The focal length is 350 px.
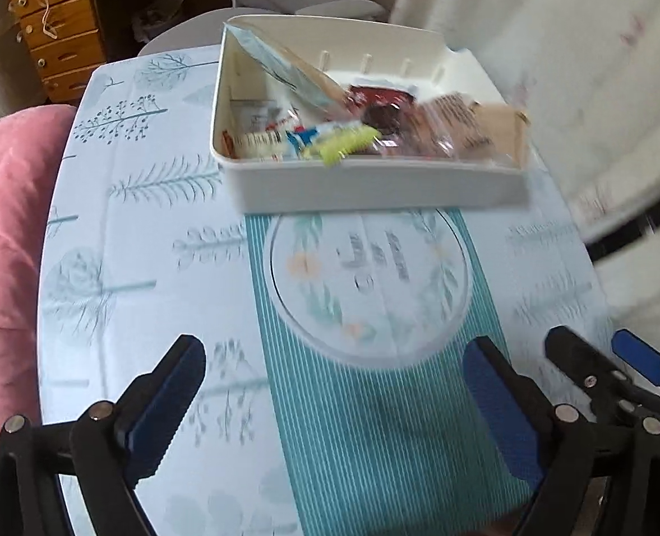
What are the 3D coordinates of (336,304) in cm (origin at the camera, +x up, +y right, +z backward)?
(-3.2, 0.5, -29.9)

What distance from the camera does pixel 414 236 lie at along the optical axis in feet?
1.11

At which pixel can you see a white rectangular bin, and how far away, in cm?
(378, 186), 29.4 cm

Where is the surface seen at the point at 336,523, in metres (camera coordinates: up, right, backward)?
(-0.209, 0.005, -0.225)

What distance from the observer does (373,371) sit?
0.28 metres

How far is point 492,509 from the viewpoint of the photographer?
0.24 metres

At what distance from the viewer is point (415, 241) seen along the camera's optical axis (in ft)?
1.11

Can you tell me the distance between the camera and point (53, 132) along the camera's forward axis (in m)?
0.47

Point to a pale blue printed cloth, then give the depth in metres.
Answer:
[136,225], 0.294 metres

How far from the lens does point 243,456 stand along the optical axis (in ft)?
0.78

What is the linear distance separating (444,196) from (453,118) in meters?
0.08

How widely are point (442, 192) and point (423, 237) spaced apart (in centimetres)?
5.0

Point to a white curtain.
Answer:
[584, 7]

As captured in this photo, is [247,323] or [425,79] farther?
[425,79]

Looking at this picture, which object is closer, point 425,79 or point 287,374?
point 287,374

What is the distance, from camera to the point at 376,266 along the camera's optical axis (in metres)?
0.32

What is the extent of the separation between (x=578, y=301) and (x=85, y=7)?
1.47 m

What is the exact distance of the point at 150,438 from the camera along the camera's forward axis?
73 mm

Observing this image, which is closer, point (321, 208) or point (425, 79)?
point (321, 208)

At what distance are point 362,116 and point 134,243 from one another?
0.25m
